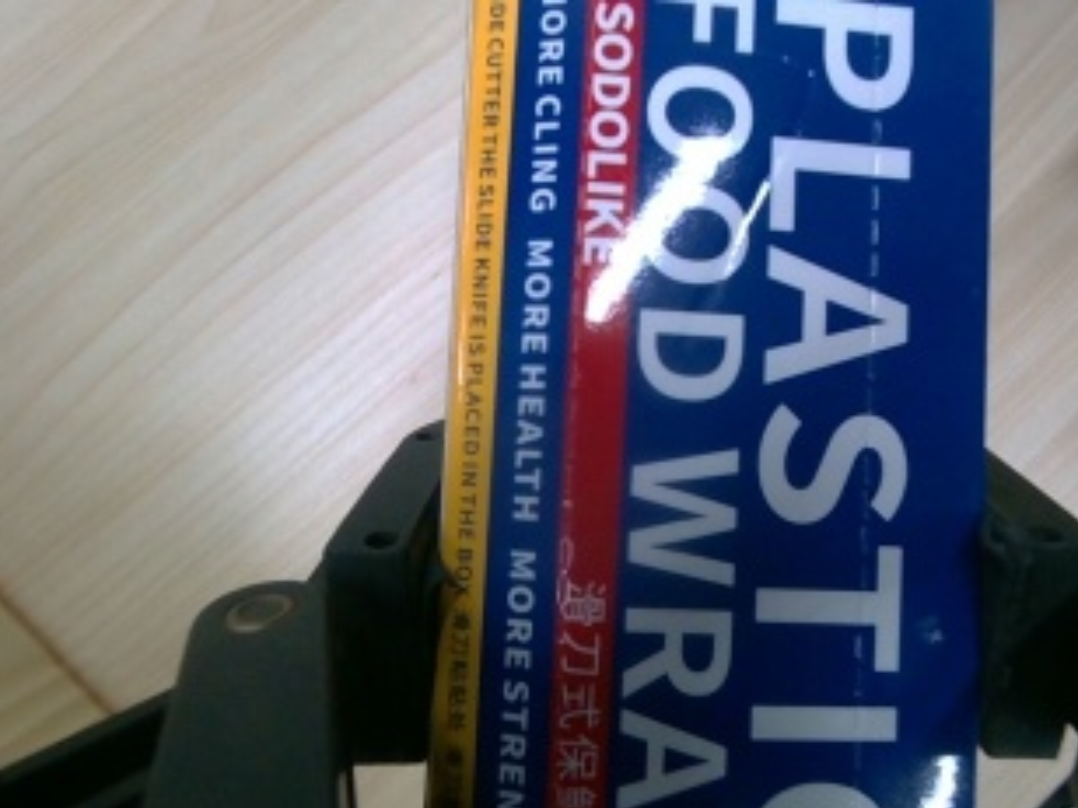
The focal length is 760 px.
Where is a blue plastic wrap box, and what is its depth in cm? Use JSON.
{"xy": [740, 351], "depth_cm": 7.6}
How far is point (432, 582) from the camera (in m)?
0.073
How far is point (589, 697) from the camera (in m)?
0.072
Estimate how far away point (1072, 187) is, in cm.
29.2
